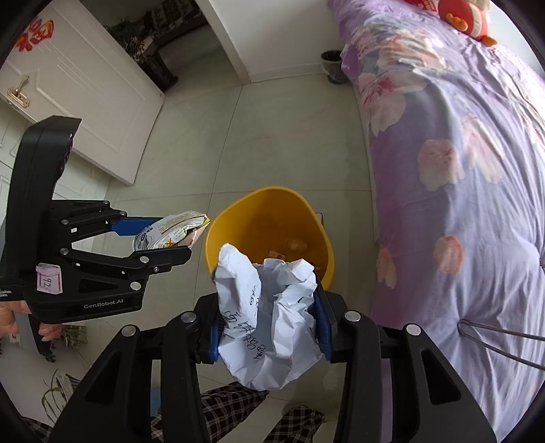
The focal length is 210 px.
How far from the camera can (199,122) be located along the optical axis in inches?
43.24

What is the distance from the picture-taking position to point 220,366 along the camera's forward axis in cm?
65.3

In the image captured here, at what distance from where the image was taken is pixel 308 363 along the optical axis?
0.262ft

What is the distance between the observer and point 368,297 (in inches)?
23.67

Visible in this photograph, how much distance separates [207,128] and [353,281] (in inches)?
41.32

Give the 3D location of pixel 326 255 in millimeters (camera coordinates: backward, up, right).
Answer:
(-318, -48, 84)

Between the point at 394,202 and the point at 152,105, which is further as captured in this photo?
the point at 152,105

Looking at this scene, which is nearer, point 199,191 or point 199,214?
point 199,214

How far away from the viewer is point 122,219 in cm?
15.5

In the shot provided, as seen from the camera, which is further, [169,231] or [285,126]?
[285,126]

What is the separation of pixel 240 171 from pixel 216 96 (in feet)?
2.289

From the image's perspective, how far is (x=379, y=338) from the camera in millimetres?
60

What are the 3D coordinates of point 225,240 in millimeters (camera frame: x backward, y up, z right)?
(-439, -32, -101)

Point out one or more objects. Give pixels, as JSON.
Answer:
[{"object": "white panelled door", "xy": [85, 102]}, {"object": "plush toy", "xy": [456, 13]}]

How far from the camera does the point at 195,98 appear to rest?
3.994 feet

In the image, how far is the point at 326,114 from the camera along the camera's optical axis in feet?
2.844

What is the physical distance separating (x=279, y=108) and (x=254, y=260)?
80.2 centimetres

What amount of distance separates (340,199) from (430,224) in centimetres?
54.4
